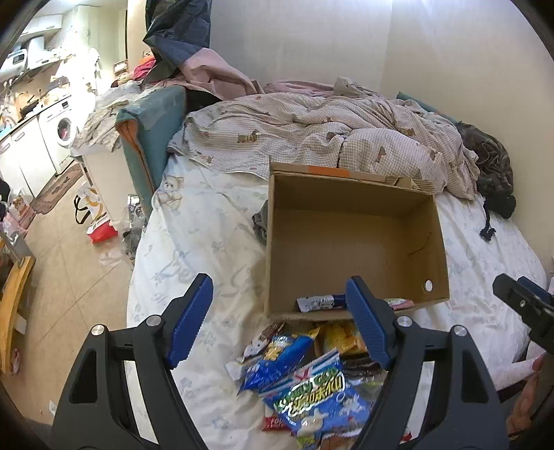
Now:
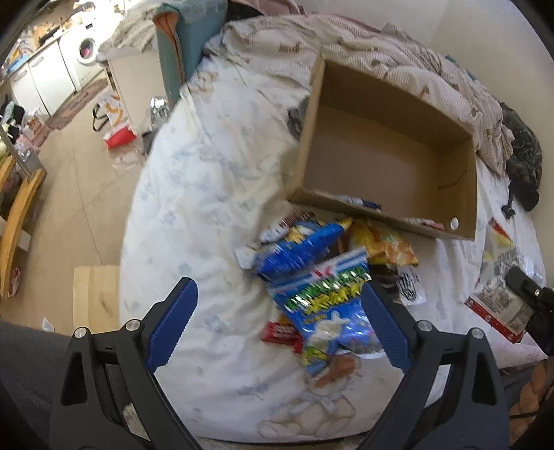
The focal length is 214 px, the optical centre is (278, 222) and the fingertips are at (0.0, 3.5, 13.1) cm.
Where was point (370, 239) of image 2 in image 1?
[342, 337]
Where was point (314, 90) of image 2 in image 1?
[269, 203]
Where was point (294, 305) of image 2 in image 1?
[280, 406]
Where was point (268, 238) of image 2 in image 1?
[251, 353]
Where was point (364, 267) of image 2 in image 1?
[337, 366]
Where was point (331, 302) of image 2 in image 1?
[311, 401]
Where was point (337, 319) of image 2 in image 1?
[317, 414]
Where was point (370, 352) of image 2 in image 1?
[352, 430]
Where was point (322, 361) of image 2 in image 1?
[311, 444]
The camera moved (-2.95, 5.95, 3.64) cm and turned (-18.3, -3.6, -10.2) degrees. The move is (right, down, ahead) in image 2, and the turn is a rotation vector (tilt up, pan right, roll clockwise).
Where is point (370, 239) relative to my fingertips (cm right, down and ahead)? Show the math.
Match in image 1: (342, 337)
Lens distortion: significant, but it mostly cancels in the depth
Corrected for the turn = (342, 337) rotated by (18.3, 3.6, 10.2) degrees = (335, 270)
Shift in x = 335 - 370 = -35 px
Pixels from centre = 335 - 278 = 57 px
Depth = (focal length * move right - pixels from centre * move ahead) / shift = (214 * (-2.95) - 57 * 3.64) / (-35) = (-631.3 - 207.48) / (-35) = -838.78 / (-35) = 24.0 cm
Right of the camera: about 11.1 cm
Down from the camera: about 2.1 cm
Offset = (right, down, depth) - fingertips = (11.1, 2.1, 24.0) - (0.0, 3.5, 13.1) = (11.1, -1.4, 10.9) cm
Is that point where the fingertips would close? no
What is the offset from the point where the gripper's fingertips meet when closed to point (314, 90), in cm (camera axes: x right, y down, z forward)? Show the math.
Match in image 1: (269, 203)
Lens distortion: too large to triangulate
Depth: about 22.7 cm
Right of the camera: about 4.5 cm
Down from the camera: about -16.3 cm
Offset = (right, down, depth) - fingertips = (4.5, -16.3, 22.7) - (0.0, 3.5, 13.1) = (4.5, -19.8, 9.6) cm
Is that point where the fingertips would close? no
